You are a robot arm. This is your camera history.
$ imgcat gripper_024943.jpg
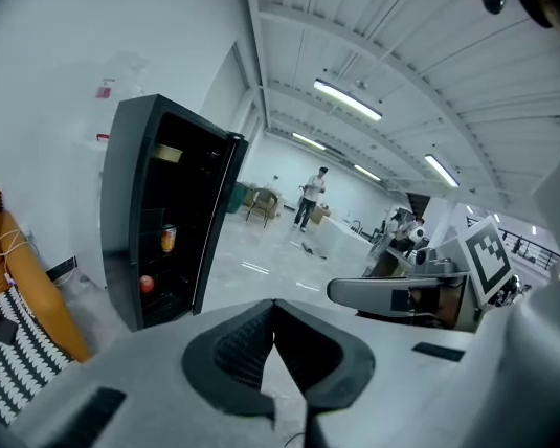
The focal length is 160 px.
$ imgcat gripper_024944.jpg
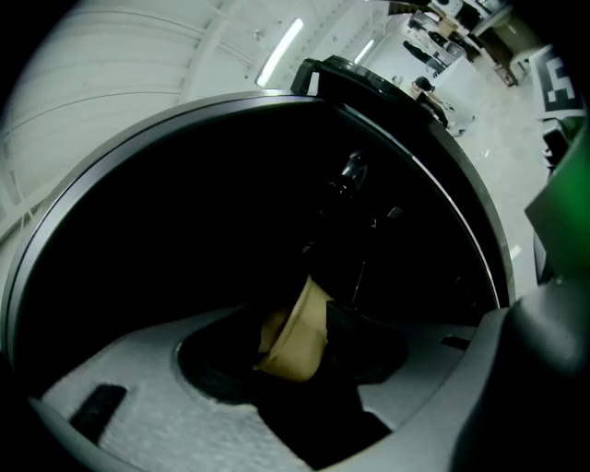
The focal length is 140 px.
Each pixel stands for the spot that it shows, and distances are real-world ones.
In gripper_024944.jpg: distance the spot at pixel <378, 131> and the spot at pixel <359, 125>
I'd say 0.02 m.
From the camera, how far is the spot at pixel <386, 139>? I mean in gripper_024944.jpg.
Its depth is about 0.12 m.
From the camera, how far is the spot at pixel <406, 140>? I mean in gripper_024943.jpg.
Estimated at 2.64 m.
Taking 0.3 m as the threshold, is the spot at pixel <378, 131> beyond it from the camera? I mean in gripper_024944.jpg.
No.
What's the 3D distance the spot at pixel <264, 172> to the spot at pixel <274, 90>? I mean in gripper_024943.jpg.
About 2.36 m, straight-line.
